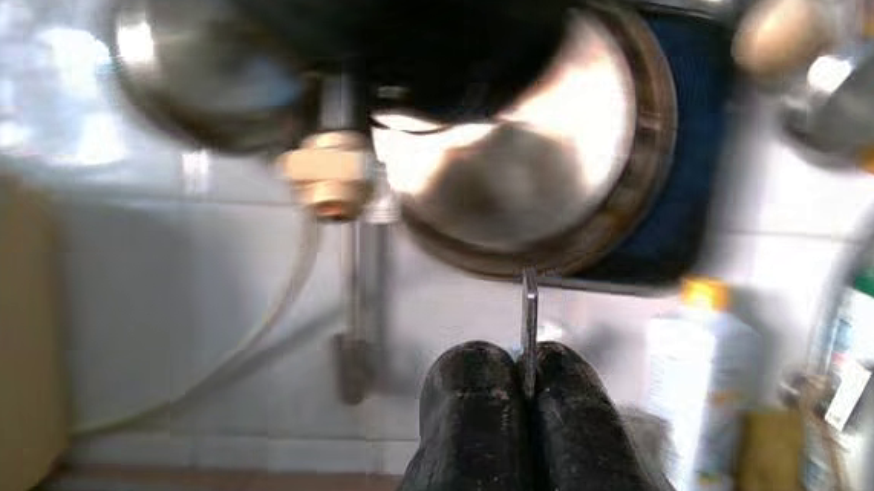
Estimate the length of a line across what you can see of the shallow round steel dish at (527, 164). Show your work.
Actual size ~ 25.6 cm
Edge pixels: (410, 227), (673, 88)
Apparent size = sqrt((673 - 410)**2 + (227 - 88)**2) = 297 px
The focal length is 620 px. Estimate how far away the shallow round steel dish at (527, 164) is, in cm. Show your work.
Depth = focal length * actual size / apparent size = 620 * 25.6 / 297 = 53.4 cm
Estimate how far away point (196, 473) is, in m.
0.61
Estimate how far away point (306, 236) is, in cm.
58.5
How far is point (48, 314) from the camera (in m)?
0.54
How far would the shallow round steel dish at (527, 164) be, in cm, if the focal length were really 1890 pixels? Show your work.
Depth = focal length * actual size / apparent size = 1890 * 25.6 / 297 = 162.9 cm
